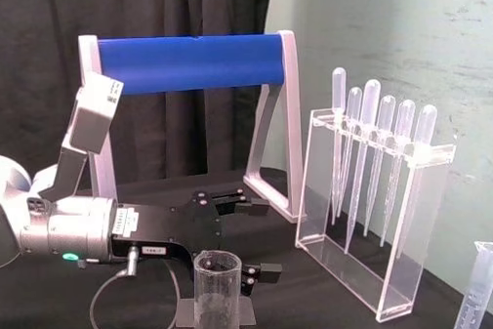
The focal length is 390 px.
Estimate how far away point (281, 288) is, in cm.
45.0
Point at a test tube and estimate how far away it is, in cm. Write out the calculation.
Pixel: (217, 267)
Edge pixels: (194, 319), (238, 319)
Size in the image = 238 − 194 = 44 px
True size ≈ 1.7 cm
Depth = focal length × true size ÷ size in the image = 390 × 1.7 ÷ 44 = 15.1 cm
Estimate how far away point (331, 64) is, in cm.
102.1
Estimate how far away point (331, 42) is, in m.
1.010
